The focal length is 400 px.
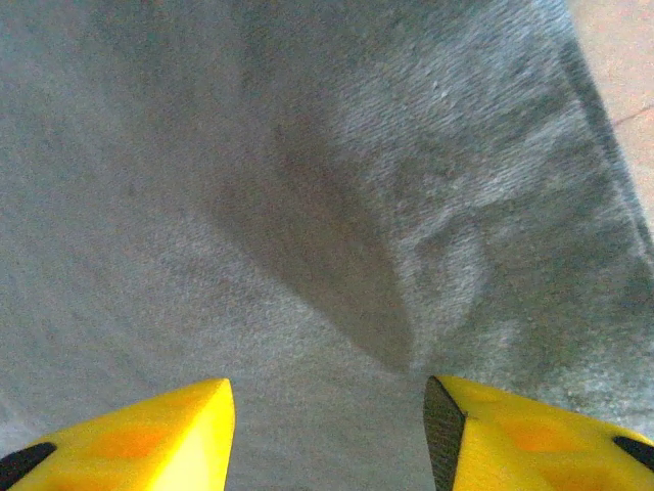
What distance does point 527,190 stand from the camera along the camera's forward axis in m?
0.072

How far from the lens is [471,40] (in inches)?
2.55

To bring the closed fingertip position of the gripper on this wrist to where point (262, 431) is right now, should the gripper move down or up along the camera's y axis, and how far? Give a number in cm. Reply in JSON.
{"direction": "down", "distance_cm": 2.3}

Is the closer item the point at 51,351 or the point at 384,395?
the point at 384,395

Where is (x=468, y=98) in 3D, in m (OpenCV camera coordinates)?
(0.025, -0.025, 0.069)

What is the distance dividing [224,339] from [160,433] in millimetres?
47

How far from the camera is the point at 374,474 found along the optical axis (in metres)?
0.119

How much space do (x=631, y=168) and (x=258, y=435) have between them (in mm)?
120

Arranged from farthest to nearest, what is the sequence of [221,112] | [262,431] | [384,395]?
1. [262,431]
2. [384,395]
3. [221,112]

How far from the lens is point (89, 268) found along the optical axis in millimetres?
117

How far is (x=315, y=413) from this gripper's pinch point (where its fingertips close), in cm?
2.6

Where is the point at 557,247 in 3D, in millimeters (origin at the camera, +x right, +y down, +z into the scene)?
(44, 0, 75)

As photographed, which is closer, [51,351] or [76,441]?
[76,441]

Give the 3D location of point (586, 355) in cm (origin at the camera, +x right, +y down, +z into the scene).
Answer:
(5.5, 2.3, 8.3)

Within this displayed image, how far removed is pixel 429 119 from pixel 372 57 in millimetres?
15

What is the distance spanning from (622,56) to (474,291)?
0.047m

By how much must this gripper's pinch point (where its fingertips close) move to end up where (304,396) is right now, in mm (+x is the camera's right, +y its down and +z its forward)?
(-7, 7, 21)

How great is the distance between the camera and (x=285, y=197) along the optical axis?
8.8 cm

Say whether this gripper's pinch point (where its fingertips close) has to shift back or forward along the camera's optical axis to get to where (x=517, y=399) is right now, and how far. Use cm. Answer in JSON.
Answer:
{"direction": "back", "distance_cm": 1.7}

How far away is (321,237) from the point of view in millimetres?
89

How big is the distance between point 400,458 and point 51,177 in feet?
0.403

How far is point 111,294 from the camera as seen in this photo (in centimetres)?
11.9

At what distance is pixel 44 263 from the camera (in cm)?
12.2

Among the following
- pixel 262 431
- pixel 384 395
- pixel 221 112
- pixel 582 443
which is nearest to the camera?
pixel 582 443

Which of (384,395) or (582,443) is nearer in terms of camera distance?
(582,443)

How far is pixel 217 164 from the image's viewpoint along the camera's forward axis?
0.292ft

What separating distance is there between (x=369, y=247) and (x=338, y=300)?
0.016 meters
